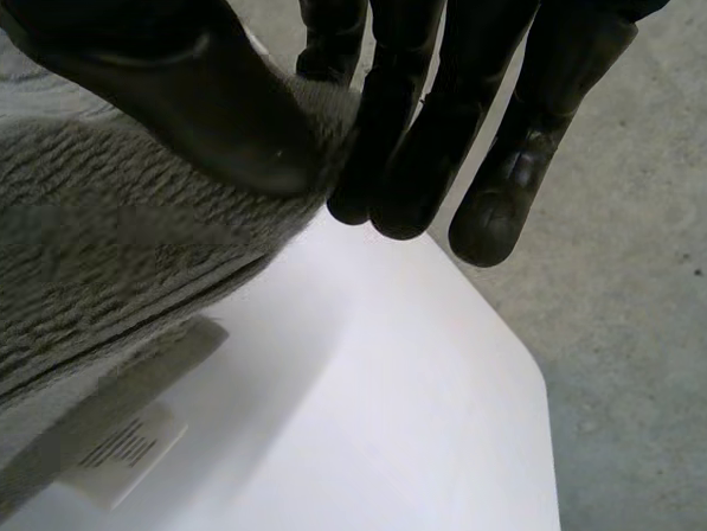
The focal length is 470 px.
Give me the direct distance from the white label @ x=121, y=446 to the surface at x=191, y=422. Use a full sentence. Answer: Between the white label @ x=121, y=446 and the surface at x=191, y=422, the distance is 3.1 centimetres.
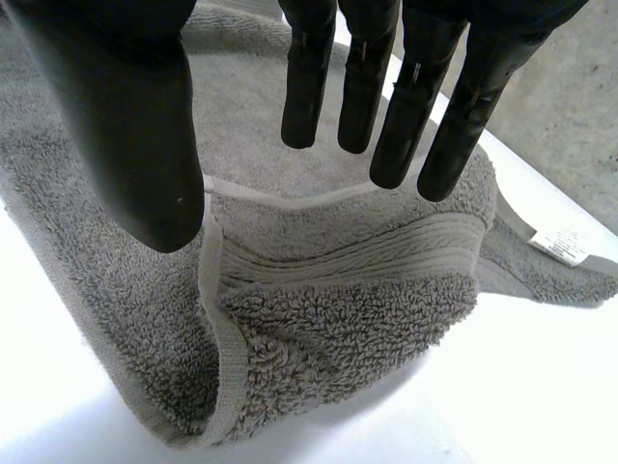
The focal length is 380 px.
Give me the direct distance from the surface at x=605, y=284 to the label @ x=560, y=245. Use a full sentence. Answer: Between the surface at x=605, y=284 and the label @ x=560, y=245, the distance is 6.7 centimetres.
